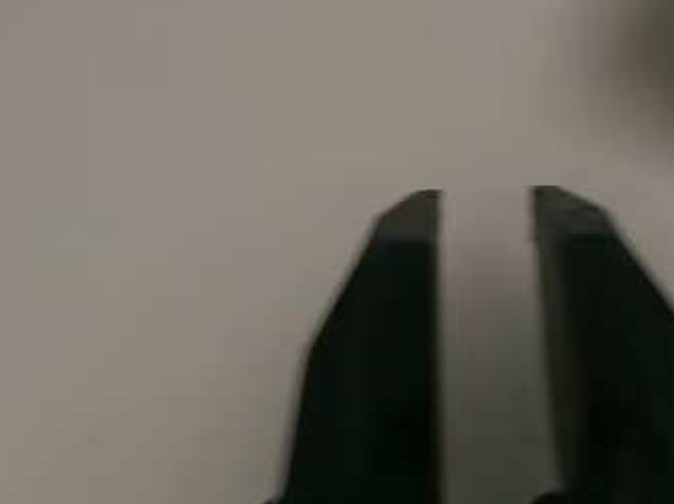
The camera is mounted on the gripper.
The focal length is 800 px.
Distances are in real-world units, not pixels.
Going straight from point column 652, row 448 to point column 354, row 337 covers 34 mm.
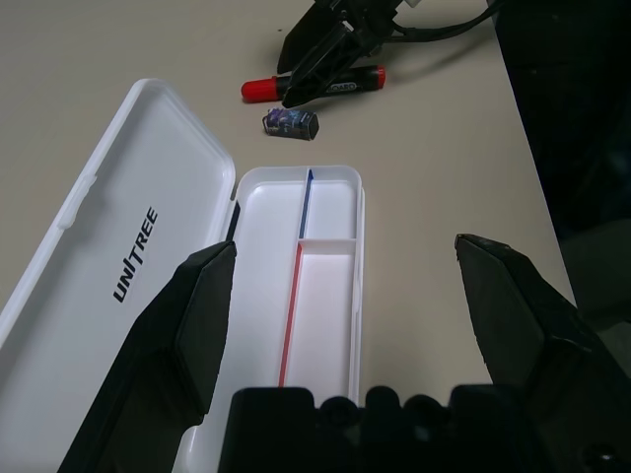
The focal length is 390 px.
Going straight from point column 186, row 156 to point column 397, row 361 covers 169 mm.
